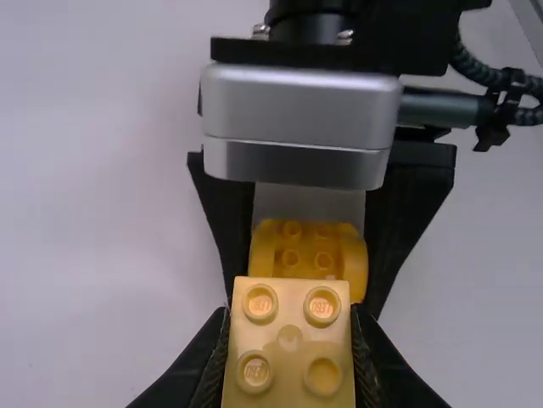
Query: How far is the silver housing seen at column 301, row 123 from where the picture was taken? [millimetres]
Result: 100 mm
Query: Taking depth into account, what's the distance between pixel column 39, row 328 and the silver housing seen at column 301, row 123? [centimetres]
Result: 16.6 cm
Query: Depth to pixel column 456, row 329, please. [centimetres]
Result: 16.9 cm
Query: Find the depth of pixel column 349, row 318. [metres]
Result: 0.087 m
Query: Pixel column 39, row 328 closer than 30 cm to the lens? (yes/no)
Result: Yes
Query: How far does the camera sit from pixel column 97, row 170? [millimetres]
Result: 211 mm
